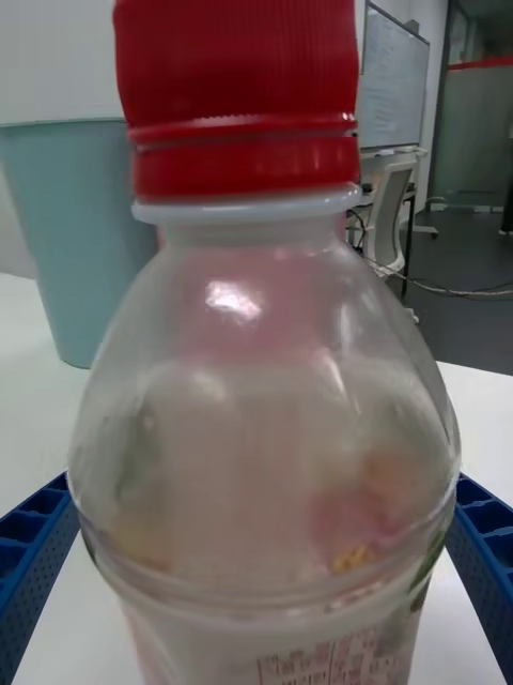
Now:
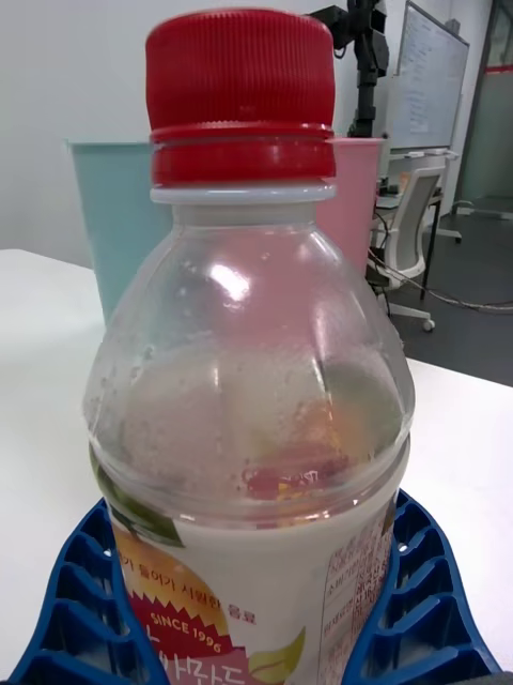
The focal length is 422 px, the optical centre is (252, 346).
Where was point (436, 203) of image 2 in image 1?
[410, 199]
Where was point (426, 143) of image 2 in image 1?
[396, 141]
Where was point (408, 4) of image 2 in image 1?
[368, 5]
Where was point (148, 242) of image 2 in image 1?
[87, 242]
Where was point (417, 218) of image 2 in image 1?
[393, 214]
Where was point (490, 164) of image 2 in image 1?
[459, 159]
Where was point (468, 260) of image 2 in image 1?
[446, 254]
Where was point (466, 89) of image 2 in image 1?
[430, 87]
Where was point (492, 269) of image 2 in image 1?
[470, 261]
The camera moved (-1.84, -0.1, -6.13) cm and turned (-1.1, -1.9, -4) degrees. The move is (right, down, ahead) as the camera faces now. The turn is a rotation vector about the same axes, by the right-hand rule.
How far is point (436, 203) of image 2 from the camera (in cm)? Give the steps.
Match in image 1: (410, 199)
Lens distortion: small
Corrected for the turn = (410, 199) rotated by (1.1, 1.9, 4) degrees = (438, 200)
Shift in y = 200 − 203 = -3 px, too small to triangulate
Depth by eye ≈ 267.5 cm
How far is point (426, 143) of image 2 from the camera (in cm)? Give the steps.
Match in image 1: (396, 141)
Lens distortion: small
Corrected for the turn = (396, 141) rotated by (1.1, 1.9, 4) degrees = (428, 140)
Shift in y = 140 − 143 = -3 px, too small to triangulate
Depth by eye ≈ 366.7 cm
